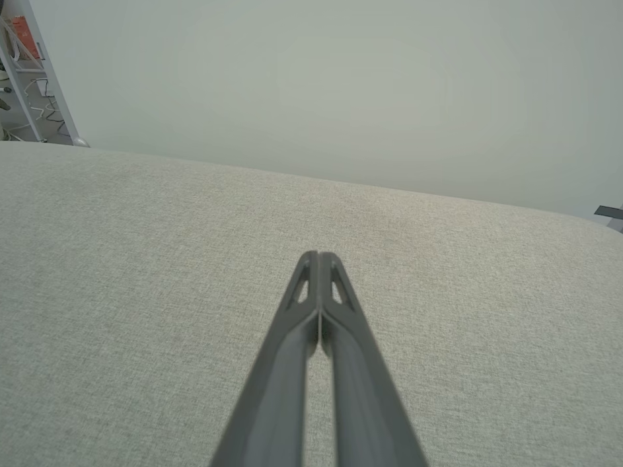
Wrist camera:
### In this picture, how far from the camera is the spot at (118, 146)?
765 mm

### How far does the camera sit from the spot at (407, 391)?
219 mm

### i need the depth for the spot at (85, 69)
656 mm

